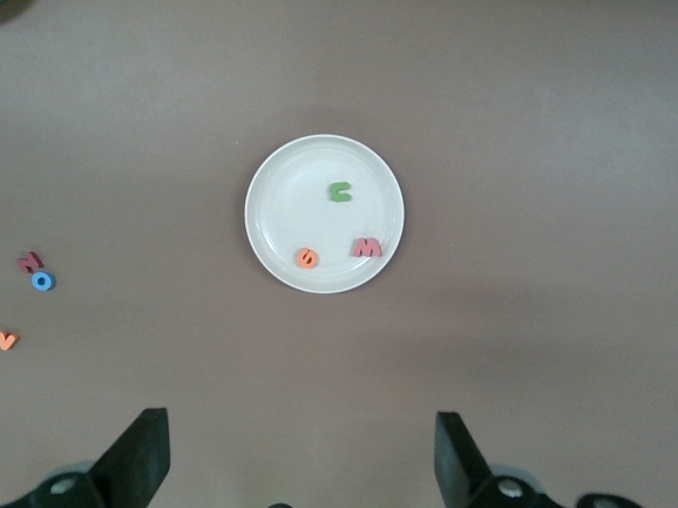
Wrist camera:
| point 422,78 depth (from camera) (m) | 0.56 |
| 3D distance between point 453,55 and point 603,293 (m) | 0.38 |
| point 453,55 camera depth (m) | 0.56 |
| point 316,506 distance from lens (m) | 0.67 |
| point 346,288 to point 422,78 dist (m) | 0.28 |
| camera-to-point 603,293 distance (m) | 0.62 |
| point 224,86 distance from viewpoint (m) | 0.56 |
